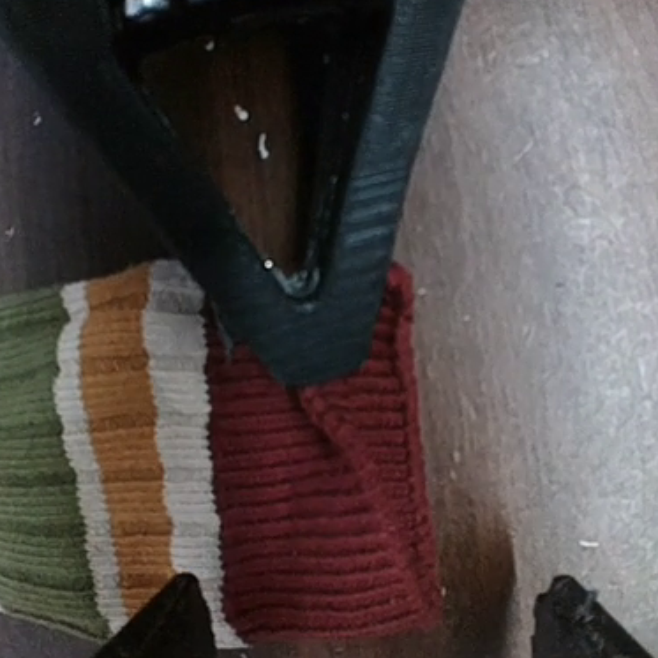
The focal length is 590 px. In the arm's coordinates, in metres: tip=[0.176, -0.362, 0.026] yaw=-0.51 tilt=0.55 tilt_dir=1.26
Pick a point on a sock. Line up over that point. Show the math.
Sock: pixel (23, 456)
Going straight down, the gripper lands at: (376, 596)
Error right in the image ~ -0.081 m
Error up in the image ~ 0.020 m
Image right, in the arm's axes = (cos(yaw), sin(yaw)) = (cos(-0.51), sin(-0.51)) = (0.873, -0.488)
Image up, in the arm's axes = (-sin(yaw), cos(yaw)) = (0.488, 0.873)
Move = error right * image right + error up * image up = -0.081 * (0.873, -0.488) + 0.020 * (0.488, 0.873) = (-0.061, 0.057) m
Goal = tip + move = (0.176, -0.362) + (-0.061, 0.057) = (0.115, -0.305) m
Distance to move = sqrt((-0.061)**2 + 0.057**2) = 0.083 m
Lined up to begin with (within 0.02 m)? 0.083 >= 0.02, so no
